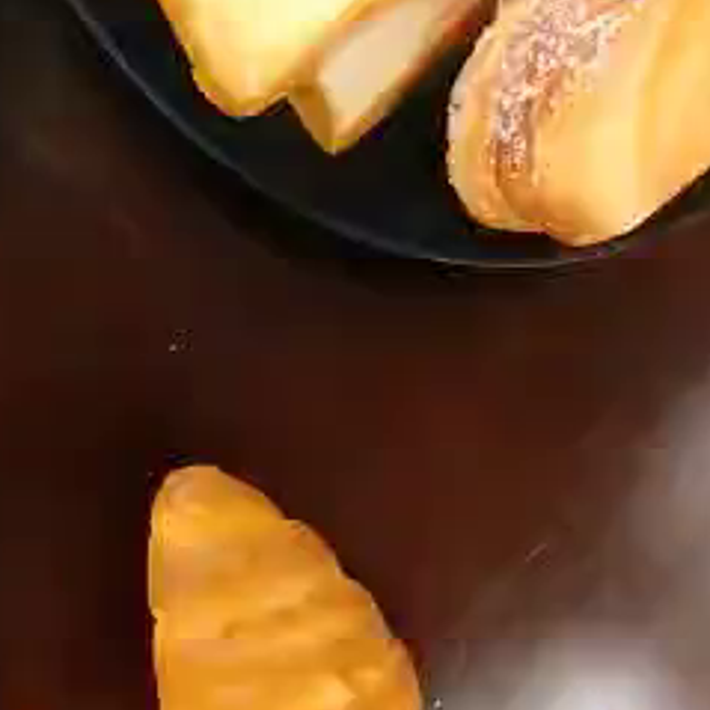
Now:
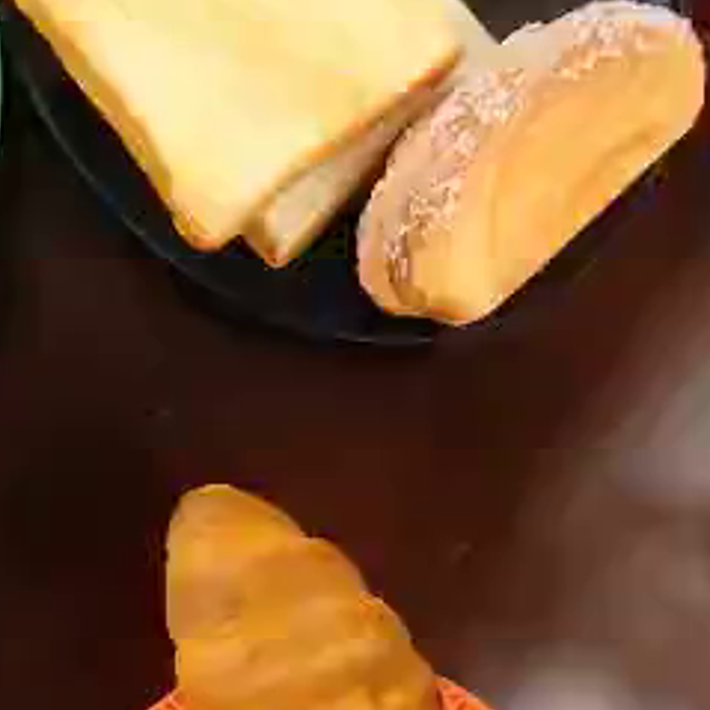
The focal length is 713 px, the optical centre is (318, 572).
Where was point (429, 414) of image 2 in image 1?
[520, 365]
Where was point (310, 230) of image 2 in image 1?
[386, 94]
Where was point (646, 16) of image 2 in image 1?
out of view
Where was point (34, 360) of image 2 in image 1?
[0, 266]
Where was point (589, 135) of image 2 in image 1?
out of view
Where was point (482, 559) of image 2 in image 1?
[571, 557]
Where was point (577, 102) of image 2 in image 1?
out of view
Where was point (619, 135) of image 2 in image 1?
out of view
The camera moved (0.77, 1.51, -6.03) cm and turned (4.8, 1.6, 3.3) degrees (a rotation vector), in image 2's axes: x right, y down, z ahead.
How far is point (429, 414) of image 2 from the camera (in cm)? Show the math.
In image 1: (520, 365)
Lens distortion: small
With the camera's turn undone = (520, 365) rotated by (-4.8, -1.6, -3.3) degrees = (485, 419)
Shift in x = 485 - 429 = 56 px
Pixels from centre = 485 - 318 = 167 px
Depth = (focal length · move right - pixels from centre · move ahead) / shift = (713 · 0.77 - 167 · (-6.03)) / 56 = (549.01 - (-1007.01)) / 56 = 1556.02 / 56 = 27.8 cm
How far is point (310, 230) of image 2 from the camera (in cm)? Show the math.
In image 1: (386, 94)
Lens distortion: small
With the camera's turn undone = (386, 94) rotated by (-4.8, -1.6, -3.3) degrees = (339, 175)
Shift in y = 175 - 230 = -55 px
Pixels from centre = 175 - 572 = -397 px
Depth = (focal length · move down - pixels from centre · move ahead) / shift = (713 · 1.51 - (-397) · (-6.03)) / (-55) = (1076.63 - 2393.91) / (-55) = -1317.28 / (-55) = 24.0 cm
